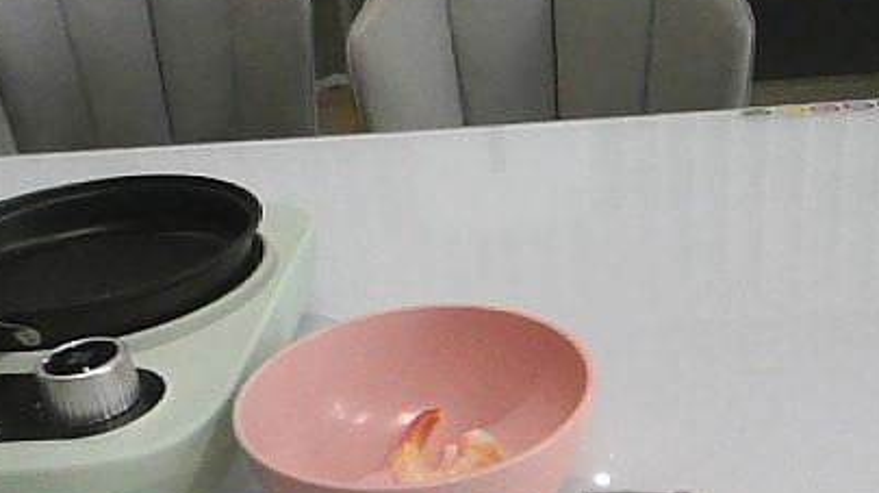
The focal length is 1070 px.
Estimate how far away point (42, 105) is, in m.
1.620
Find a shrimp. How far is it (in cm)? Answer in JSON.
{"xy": [476, 450], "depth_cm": 42.8}
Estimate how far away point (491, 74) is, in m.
1.328
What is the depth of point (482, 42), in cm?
131.8
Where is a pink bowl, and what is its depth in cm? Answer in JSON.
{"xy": [320, 413], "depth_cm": 43.1}
